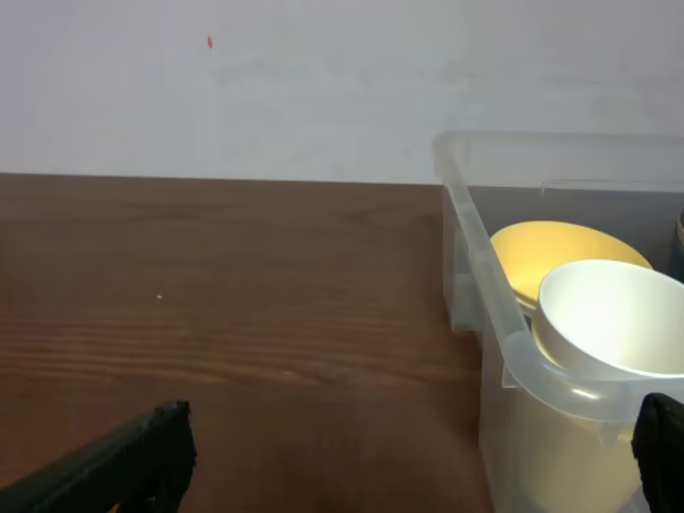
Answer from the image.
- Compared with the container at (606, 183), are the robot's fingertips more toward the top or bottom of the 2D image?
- The robot's fingertips are nearer the bottom of the 2D image than the container at (606, 183).
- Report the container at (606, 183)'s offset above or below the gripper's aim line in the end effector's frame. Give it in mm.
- Shift 45 mm down.
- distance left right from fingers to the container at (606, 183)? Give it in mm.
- 174 mm to the right.
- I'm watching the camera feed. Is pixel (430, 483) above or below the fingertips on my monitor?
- Pixel (430, 483) appears below the fingertips in the camera image.
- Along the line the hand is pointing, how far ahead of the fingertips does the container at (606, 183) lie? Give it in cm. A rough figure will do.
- 32 cm from the fingertips.
